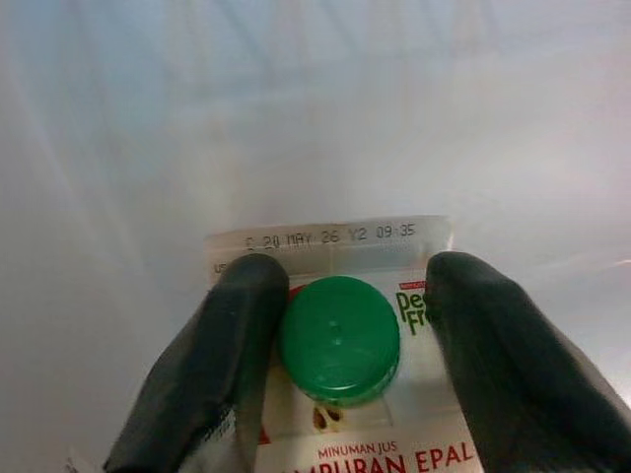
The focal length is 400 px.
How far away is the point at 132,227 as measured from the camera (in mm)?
169

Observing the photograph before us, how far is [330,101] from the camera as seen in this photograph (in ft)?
0.58

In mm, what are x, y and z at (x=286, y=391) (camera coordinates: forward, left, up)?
(93, 7, -36)

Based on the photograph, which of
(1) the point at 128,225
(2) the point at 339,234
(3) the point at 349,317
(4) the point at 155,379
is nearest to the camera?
(4) the point at 155,379

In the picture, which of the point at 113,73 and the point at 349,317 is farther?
the point at 113,73

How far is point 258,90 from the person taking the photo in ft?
0.58

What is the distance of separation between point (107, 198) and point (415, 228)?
0.425 feet

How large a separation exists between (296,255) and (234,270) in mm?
25

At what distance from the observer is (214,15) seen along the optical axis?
17.8 cm

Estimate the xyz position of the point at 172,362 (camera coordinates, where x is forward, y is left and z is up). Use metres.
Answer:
(0.065, 0.024, -0.020)

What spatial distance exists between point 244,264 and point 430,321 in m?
0.05

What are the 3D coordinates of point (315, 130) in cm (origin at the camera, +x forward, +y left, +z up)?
(17.8, 0.1, 4.7)

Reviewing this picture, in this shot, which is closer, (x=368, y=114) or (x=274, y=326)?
(x=274, y=326)

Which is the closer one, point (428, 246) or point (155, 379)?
point (155, 379)

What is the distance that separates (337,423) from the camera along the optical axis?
9.1 centimetres

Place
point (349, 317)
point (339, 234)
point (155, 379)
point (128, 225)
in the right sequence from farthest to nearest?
point (128, 225) > point (339, 234) > point (349, 317) > point (155, 379)

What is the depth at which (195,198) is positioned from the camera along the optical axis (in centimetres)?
17.2

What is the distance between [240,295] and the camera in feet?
0.26

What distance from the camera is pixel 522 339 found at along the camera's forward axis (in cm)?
6.3

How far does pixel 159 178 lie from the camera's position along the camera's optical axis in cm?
17.2

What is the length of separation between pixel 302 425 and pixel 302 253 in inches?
1.68

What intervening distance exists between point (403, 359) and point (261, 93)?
131 mm

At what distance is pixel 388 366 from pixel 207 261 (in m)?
0.06
